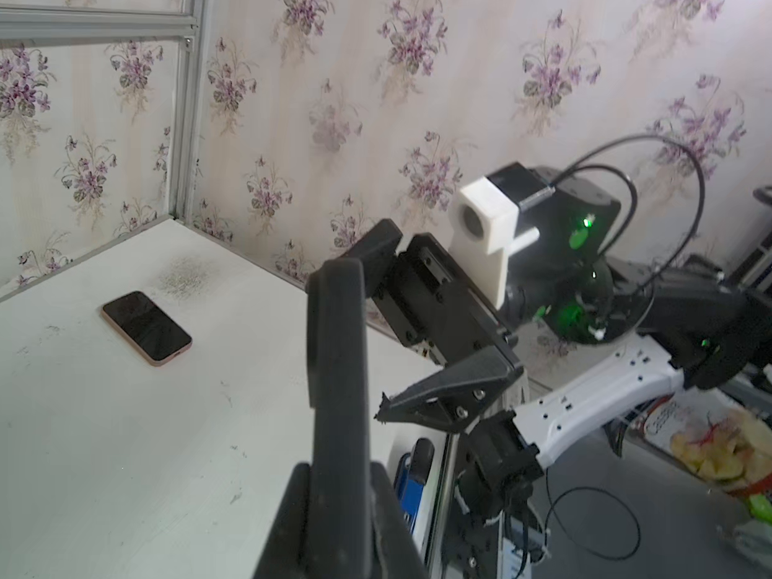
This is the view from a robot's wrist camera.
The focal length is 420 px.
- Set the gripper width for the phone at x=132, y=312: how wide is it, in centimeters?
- Edge to edge, the phone at x=132, y=312 spans 7 centimeters.
